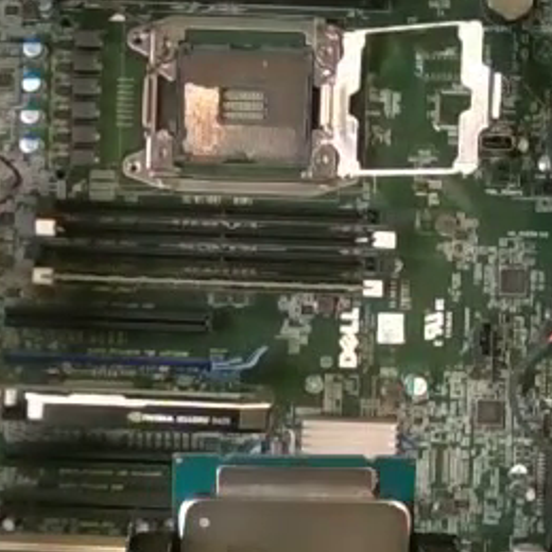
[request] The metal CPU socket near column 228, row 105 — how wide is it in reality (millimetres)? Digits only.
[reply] 63
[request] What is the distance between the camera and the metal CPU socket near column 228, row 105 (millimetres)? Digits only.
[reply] 366
